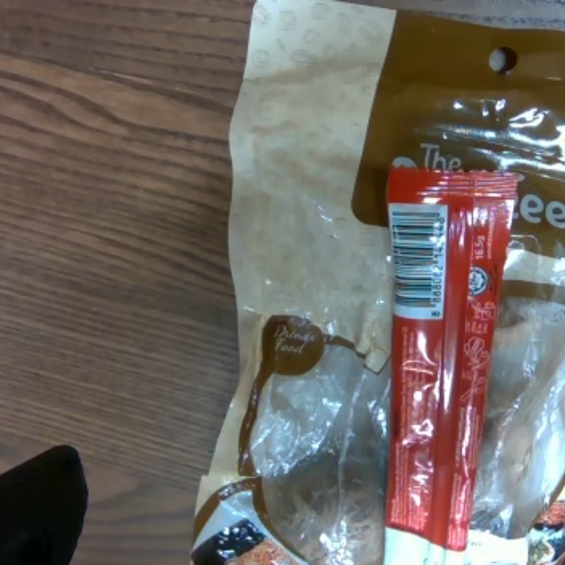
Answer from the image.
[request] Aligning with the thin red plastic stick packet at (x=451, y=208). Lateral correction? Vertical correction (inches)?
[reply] 1.1 inches right, 1.2 inches up.
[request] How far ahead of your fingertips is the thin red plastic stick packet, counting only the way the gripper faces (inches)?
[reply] 2.5 inches.
